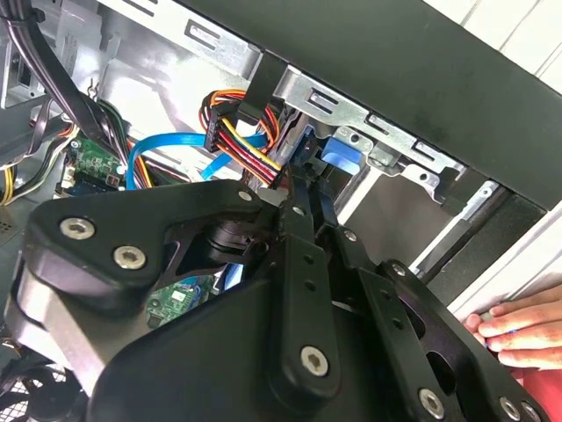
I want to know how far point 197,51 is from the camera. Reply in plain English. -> Around 12.1 cm.
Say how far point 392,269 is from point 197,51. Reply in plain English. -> ~10.2 cm
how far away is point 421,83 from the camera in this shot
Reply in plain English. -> That's 11.9 cm.
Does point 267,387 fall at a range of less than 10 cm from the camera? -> yep
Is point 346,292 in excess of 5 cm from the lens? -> yep
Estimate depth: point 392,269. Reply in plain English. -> Estimated at 12.1 cm.
